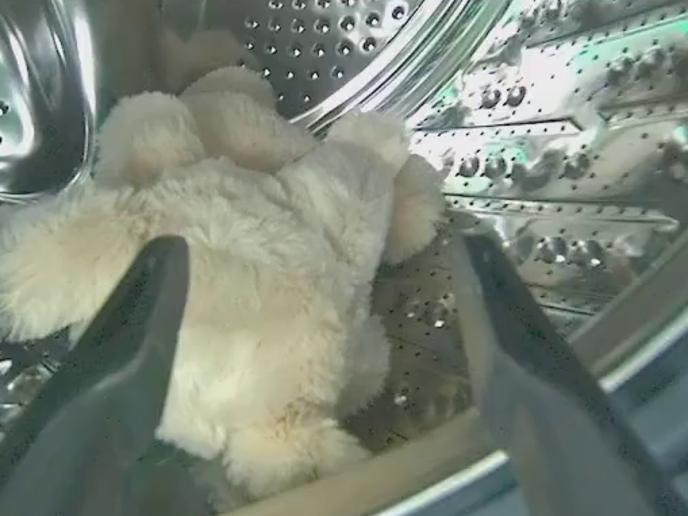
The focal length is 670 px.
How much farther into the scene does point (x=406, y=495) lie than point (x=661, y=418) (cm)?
2.4 centimeters.
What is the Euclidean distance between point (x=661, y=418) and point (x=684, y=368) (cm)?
1.3 centimeters.
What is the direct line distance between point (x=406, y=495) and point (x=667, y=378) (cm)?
7.1 centimeters.
